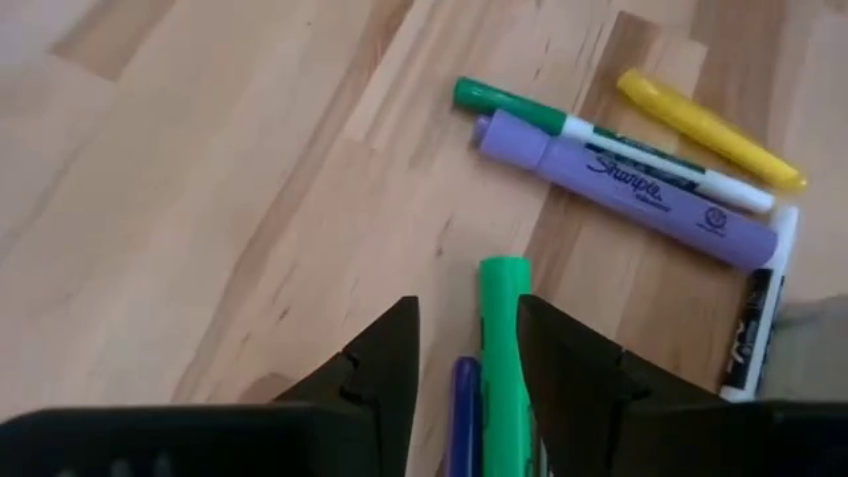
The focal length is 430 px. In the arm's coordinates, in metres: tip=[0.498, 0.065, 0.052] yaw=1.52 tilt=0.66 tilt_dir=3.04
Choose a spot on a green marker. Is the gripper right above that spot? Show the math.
Green marker: pixel (504, 358)
Where the gripper would land: (456, 331)
Error right in the image: about 0.014 m
Error up in the image: about -0.010 m
Image right, in the arm's axes = (cos(yaw), sin(yaw)) = (cos(1.52), sin(1.52)) = (0.051, 0.999)
Image up, in the arm's axes = (-sin(yaw), cos(yaw)) = (-0.999, 0.051)
Move = error right * image right + error up * image up = 0.014 * (0.051, 0.999) + (-0.010) * (-0.999, 0.051) = (0.011, 0.013) m
Target = tip + move = (0.498, 0.065) + (0.011, 0.013) = (0.509, 0.078) m
Length of the move = sqrt(0.011^2 + 0.013^2) = 0.017 m
Lined up (within 0.02 m)? 0.017 < 0.02, so yes
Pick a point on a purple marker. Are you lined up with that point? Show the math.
Purple marker: pixel (623, 188)
Where the gripper would land: (456, 331)
Error right in the image: about 0.062 m
Error up in the image: about 0.050 m
Image right, in the arm's axes = (cos(yaw), sin(yaw)) = (cos(1.52), sin(1.52)) = (0.051, 0.999)
Image up, in the arm's axes = (-sin(yaw), cos(yaw)) = (-0.999, 0.051)
Move = error right * image right + error up * image up = 0.062 * (0.051, 0.999) + 0.050 * (-0.999, 0.051) = (-0.047, 0.064) m
Target = tip + move = (0.498, 0.065) + (-0.047, 0.064) = (0.451, 0.129) m
Length of the move = sqrt((-0.047)^2 + 0.064^2) = 0.079 m
Lined up (within 0.02 m)? 0.079 >= 0.02, so no
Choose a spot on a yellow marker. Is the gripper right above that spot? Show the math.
Yellow marker: pixel (709, 129)
Where the gripper would land: (456, 331)
Error right in the image: about 0.101 m
Error up in the image: about 0.078 m
Image right, in the arm's axes = (cos(yaw), sin(yaw)) = (cos(1.52), sin(1.52)) = (0.051, 0.999)
Image up, in the arm's axes = (-sin(yaw), cos(yaw)) = (-0.999, 0.051)
Move = error right * image right + error up * image up = 0.101 * (0.051, 0.999) + 0.078 * (-0.999, 0.051) = (-0.073, 0.105) m
Target = tip + move = (0.498, 0.065) + (-0.073, 0.105) = (0.425, 0.170) m
Length of the move = sqrt((-0.073)^2 + 0.105^2) = 0.128 m
Lined up (within 0.02 m)? 0.128 >= 0.02, so no
